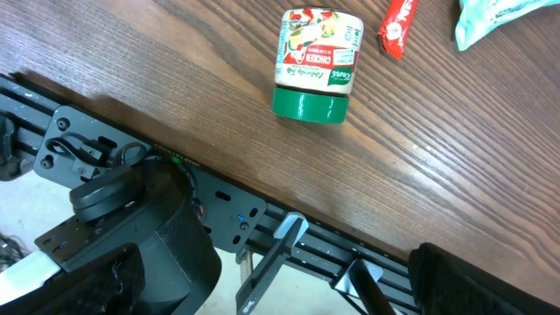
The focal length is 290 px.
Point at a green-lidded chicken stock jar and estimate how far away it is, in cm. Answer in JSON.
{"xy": [321, 31], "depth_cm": 20.7}
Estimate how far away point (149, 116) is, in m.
0.269
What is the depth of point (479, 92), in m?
0.313
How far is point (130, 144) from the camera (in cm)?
24.5
